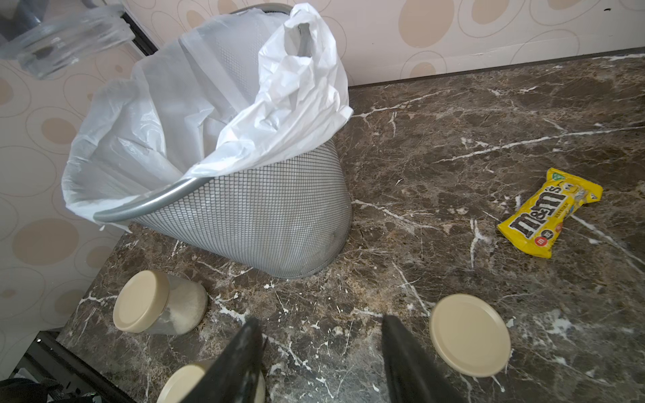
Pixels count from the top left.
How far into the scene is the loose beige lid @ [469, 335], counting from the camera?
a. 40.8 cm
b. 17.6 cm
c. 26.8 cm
c

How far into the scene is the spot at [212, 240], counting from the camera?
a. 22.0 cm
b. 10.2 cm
a

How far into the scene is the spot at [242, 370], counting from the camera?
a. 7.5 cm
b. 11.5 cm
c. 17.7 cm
a

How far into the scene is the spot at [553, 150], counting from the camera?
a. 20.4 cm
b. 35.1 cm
b

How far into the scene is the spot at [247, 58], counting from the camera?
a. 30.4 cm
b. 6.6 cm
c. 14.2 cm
a

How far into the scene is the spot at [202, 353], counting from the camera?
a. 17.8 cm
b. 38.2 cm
b

